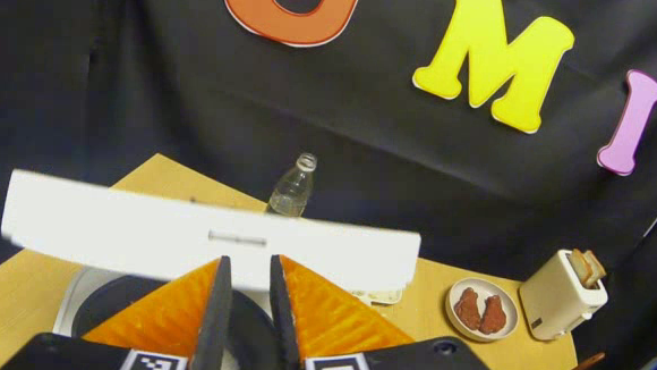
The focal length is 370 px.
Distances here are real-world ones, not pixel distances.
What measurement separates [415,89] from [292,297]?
68.3 centimetres

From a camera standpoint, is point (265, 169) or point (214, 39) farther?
point (265, 169)

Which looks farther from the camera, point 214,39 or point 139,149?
point 139,149

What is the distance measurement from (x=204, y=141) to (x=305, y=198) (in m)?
0.351

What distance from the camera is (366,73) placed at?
27.83 inches

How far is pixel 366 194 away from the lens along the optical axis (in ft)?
2.758

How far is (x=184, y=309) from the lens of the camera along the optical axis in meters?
0.110

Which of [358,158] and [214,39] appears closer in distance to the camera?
[214,39]

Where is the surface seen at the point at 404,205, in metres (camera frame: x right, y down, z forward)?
(0.182, 0.062, 0.854)

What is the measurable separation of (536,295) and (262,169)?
0.716 meters

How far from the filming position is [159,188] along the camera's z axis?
615mm

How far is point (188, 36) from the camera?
66.0 centimetres

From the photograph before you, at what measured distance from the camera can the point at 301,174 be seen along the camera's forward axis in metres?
0.544

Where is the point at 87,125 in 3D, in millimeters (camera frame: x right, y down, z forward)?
(-585, -138, 732)

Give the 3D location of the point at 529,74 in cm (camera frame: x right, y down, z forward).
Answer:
(46.3, -24.4, 69.0)

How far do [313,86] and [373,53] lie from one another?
0.485 ft

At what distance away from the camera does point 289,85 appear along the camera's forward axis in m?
0.722

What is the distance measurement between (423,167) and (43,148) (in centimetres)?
88.4

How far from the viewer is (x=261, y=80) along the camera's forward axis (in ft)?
2.348

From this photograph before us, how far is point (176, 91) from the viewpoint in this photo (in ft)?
2.385

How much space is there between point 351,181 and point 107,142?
62.6cm
